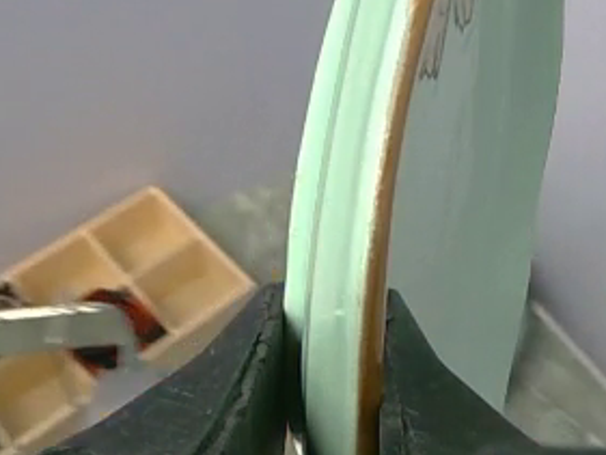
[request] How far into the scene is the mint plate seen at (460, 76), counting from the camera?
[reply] 0.160 meters
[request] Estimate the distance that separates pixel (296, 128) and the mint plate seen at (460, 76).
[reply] 0.719 meters
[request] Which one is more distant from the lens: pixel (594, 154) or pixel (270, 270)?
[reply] pixel (270, 270)
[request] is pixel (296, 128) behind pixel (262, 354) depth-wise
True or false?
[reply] true
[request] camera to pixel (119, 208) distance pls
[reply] 0.819 meters
